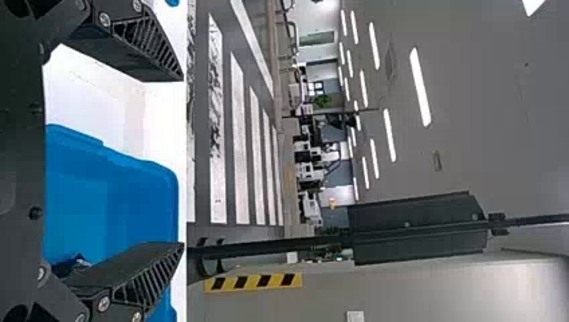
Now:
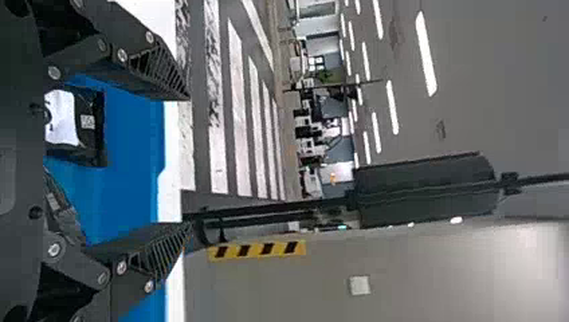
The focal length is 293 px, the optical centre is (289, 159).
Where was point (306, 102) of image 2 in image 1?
[305, 127]
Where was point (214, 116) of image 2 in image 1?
[215, 147]
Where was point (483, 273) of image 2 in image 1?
[478, 309]
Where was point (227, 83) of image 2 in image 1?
[228, 114]
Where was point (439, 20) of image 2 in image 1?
[432, 56]
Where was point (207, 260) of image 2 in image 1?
[204, 293]
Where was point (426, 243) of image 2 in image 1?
[420, 277]
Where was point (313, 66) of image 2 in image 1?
[312, 91]
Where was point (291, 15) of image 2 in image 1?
[292, 43]
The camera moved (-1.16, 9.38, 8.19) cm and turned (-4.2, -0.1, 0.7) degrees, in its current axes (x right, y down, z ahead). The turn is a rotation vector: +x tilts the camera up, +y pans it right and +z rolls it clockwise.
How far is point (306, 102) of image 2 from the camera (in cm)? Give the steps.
Same point in image 1: (305, 127)
Lens distortion: small
Without the rotation = (305, 127) rotated by (4.2, 0.1, -0.7) degrees = (305, 105)
Shift in y = 105 − 102 = 3 px, too small to triangulate
Depth ≈ 878.8 cm
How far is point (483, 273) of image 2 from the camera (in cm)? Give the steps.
Same point in image 1: (478, 309)
Lens distortion: small
Without the rotation = (478, 309) rotated by (4.2, 0.1, -0.7) degrees = (474, 281)
Shift in x = 474 − 483 = -9 px, too small to triangulate
Depth ≈ 200.9 cm
